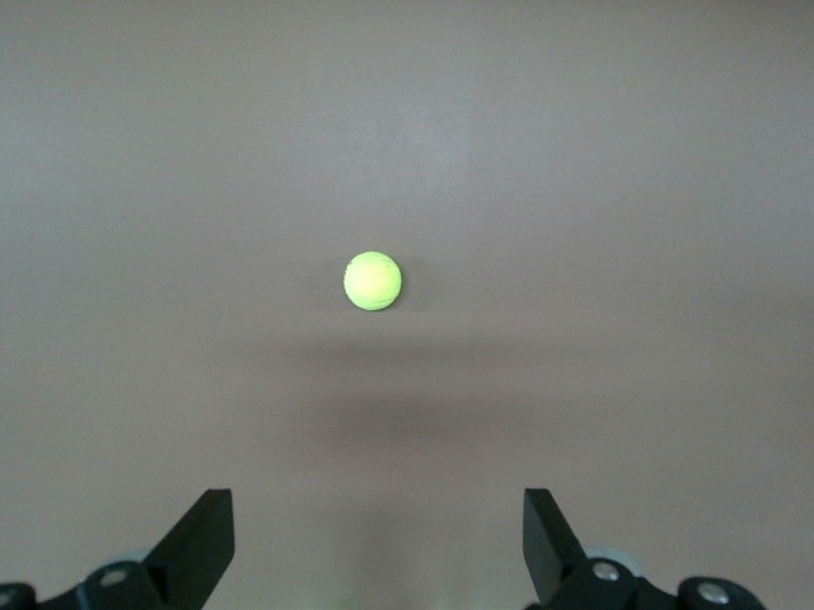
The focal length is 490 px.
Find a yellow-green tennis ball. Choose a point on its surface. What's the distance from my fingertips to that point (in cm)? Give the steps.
Where the fingertips would meet: at (380, 496), depth: about 16.4 cm
Yellow-green tennis ball: at (372, 273), depth: about 54.9 cm
Ahead = object depth - fingertip depth = 54.9 - 16.4 = 38.5 cm
Right of the fingertips: about -3.3 cm
Down from the fingertips: about -10.3 cm
Straight-line distance = sqrt(ahead^2 + right^2 + down^2) = sqrt(38.5^2 + (-3.3)^2 + (-10.3)^2) = 40.0 cm
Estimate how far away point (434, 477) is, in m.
0.637
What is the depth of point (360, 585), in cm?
66.9
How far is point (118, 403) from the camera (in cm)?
64.1
